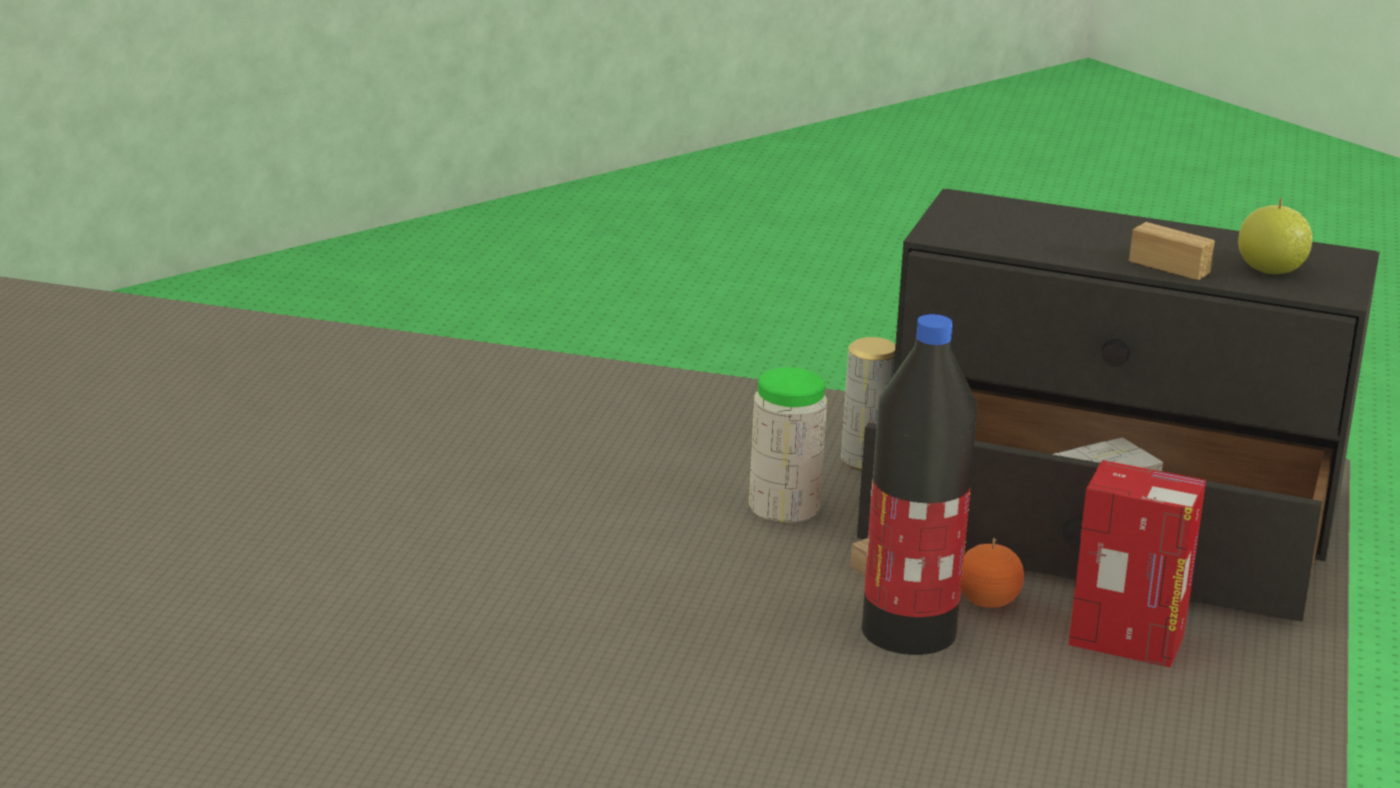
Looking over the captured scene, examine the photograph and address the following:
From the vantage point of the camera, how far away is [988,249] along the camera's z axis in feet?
7.857

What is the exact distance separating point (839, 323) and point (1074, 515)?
2.174 m

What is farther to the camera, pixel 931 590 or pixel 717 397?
pixel 717 397

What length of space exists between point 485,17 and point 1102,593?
2898mm

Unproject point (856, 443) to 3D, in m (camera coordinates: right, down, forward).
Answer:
(0.164, 0.052, 2.525)

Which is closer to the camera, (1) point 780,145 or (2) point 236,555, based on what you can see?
(2) point 236,555

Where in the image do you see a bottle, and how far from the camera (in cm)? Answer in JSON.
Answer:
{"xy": [920, 498], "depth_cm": 213.3}

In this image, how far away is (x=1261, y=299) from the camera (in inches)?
90.97

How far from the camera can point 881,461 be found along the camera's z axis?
84.42 inches

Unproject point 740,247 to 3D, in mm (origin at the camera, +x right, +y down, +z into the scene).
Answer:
(80, -291, 4793)

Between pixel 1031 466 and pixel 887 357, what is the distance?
0.250 m

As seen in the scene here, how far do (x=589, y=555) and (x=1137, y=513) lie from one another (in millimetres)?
538

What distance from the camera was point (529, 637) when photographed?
86.68 inches

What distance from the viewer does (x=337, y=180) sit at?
15.481 feet

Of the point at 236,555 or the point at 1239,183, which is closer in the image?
the point at 236,555

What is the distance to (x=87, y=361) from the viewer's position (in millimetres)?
2720

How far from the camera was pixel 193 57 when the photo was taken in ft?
14.486

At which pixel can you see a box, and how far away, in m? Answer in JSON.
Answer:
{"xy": [1136, 562], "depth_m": 2.166}

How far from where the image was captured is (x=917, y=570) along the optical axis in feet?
7.093
